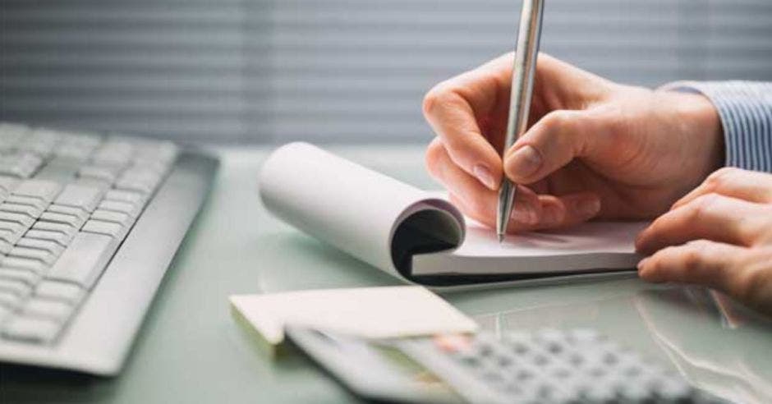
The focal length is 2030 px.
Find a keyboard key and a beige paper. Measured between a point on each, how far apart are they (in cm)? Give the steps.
Keyboard key: pixel (84, 259), depth ≈ 73.9 cm
Beige paper: pixel (352, 313), depth ≈ 71.3 cm
Difference in the image plane ≈ 10.0 cm
Depth difference = 73.9 − 71.3 = 2.6 cm
Distance = √(difference in the image plane² + depth difference²) = √(10.0² + 2.6²) = 10.3 cm
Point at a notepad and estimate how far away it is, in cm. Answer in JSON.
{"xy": [430, 228], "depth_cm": 80.1}
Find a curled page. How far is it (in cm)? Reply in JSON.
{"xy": [356, 207], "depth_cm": 80.6}
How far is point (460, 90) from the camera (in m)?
0.90
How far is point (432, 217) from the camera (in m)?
0.80
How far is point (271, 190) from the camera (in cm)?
87.6
